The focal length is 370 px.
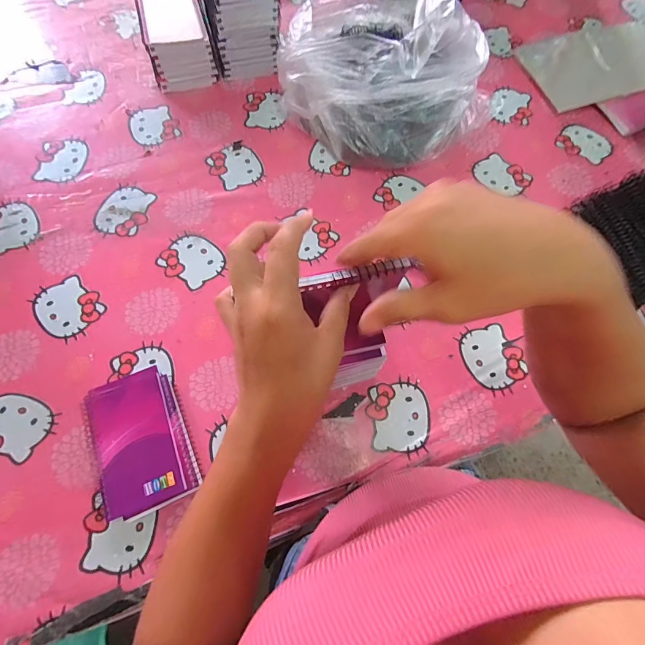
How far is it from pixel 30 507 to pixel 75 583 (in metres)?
0.092

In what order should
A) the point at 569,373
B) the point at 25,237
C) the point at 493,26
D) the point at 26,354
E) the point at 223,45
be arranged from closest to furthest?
the point at 569,373, the point at 26,354, the point at 25,237, the point at 223,45, the point at 493,26

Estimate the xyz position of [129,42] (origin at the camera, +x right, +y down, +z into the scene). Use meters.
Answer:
(-0.336, -0.489, 0.632)

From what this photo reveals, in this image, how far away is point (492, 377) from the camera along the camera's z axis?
45.6cm

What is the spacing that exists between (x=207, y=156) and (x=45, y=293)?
295 millimetres

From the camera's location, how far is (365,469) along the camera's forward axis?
1.361 ft

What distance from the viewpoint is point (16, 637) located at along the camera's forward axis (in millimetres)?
360

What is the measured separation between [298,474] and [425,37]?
0.530 metres

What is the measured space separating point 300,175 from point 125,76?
1.148 ft

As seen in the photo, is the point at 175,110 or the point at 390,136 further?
the point at 175,110

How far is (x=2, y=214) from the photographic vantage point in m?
0.510

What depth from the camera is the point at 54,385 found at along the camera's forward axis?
0.439 metres

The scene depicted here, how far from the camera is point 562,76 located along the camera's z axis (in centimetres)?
74.4

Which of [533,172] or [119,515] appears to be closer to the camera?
[119,515]

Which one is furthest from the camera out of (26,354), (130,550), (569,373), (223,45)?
(223,45)

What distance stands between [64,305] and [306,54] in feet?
1.502

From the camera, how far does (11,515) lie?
15.52 inches

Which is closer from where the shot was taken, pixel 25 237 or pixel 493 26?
pixel 25 237

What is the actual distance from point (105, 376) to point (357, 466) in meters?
0.313

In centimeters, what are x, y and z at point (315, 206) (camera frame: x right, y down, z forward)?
(-1.0, -16.9, 53.4)

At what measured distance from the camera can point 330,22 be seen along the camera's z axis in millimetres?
560

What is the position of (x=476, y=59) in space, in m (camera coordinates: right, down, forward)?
(0.207, -0.355, 0.490)

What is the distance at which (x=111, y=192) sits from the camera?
0.533 meters
